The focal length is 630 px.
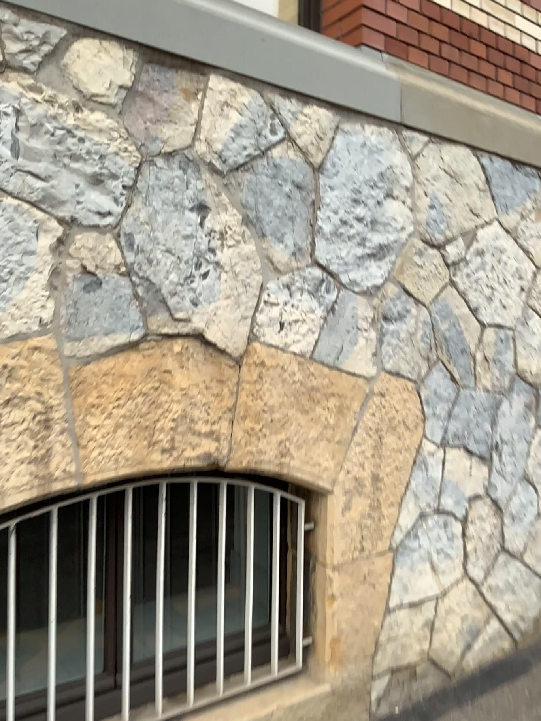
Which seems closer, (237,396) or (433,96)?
(237,396)

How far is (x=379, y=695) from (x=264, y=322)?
1.47 meters

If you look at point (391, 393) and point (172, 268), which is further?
point (391, 393)

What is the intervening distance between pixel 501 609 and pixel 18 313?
236 cm

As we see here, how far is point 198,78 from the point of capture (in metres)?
1.85

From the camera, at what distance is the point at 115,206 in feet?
5.63

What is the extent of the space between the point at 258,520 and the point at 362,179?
124 cm

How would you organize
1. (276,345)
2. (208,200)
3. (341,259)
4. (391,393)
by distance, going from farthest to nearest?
(391,393) → (341,259) → (276,345) → (208,200)

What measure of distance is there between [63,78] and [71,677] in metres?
1.71

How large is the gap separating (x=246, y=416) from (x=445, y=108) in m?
1.50

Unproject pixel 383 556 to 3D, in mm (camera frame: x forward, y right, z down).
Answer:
(2311, 412, 717)

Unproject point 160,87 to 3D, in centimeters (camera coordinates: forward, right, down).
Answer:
(178, -31, -77)

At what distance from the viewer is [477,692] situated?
8.42ft

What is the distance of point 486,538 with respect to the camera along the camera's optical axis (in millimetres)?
2667

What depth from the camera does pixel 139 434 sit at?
1.76 meters

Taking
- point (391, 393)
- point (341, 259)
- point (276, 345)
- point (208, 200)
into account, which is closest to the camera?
point (208, 200)

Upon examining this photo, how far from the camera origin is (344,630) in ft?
7.30

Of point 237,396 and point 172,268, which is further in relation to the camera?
point 237,396

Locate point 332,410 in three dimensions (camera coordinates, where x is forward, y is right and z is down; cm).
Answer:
(216, 21, 17)

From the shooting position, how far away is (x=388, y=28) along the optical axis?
8.03 feet

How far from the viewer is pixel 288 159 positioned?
6.70 feet

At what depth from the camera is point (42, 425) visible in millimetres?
1600

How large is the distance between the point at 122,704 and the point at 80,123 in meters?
1.67
